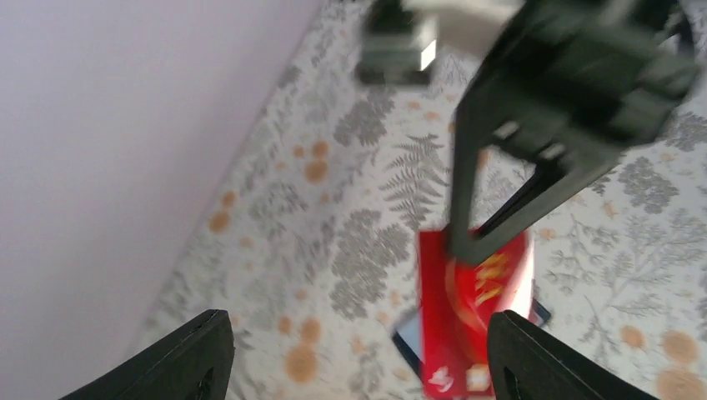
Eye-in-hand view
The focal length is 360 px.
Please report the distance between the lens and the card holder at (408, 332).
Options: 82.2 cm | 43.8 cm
43.8 cm

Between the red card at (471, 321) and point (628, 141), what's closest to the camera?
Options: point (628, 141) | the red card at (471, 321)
point (628, 141)

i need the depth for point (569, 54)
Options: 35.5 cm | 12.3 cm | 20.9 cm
12.3 cm

